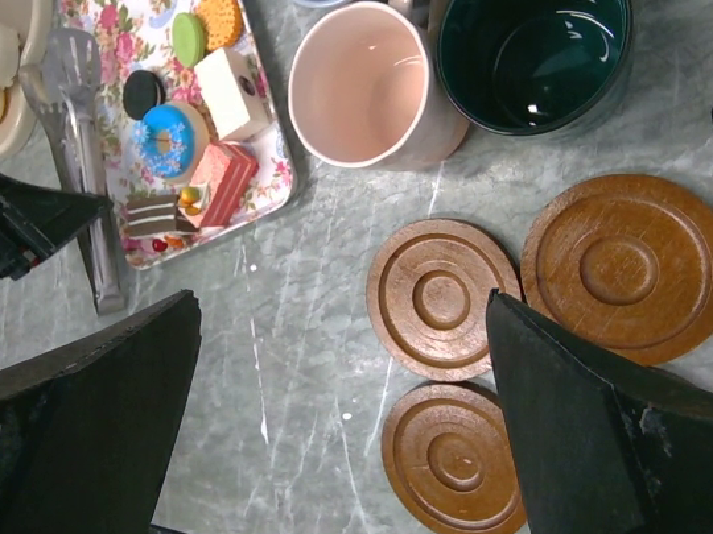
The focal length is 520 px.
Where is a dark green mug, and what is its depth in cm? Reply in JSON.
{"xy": [535, 34], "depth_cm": 30.4}
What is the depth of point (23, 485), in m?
0.072
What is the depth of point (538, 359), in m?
0.105
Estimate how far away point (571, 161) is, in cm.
31.0
